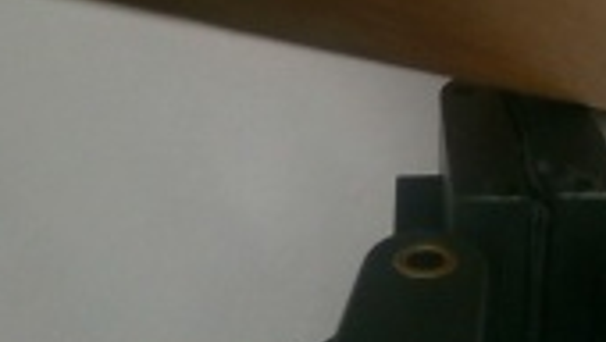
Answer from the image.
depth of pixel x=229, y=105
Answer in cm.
14 cm.

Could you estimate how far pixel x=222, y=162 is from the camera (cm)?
13 cm.

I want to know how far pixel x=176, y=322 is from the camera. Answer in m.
0.13 m.

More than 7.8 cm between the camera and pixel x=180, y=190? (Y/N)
Y.

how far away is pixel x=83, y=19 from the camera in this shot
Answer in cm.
15 cm.

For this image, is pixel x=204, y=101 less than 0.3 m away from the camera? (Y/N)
Y.

